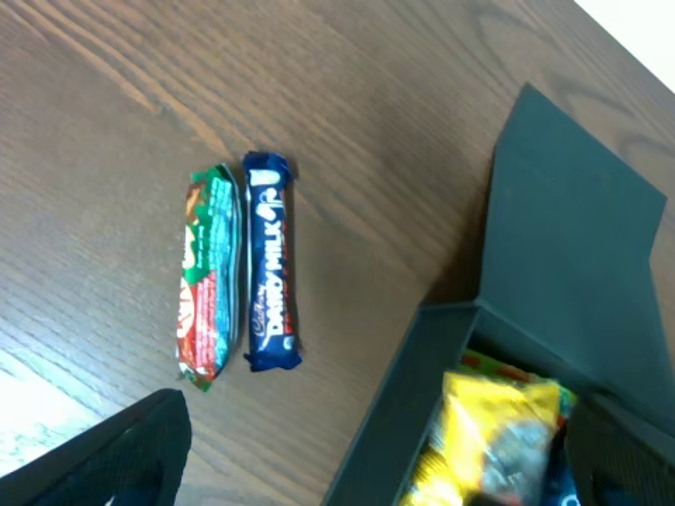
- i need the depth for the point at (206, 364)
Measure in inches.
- 10.9 in.
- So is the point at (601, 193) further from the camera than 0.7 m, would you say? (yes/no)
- No.
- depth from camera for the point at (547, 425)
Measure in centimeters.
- 26.8 cm.
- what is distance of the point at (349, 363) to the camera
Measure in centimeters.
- 33.3 cm.
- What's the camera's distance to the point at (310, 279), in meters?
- 0.334 m.
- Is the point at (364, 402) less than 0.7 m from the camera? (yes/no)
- Yes.
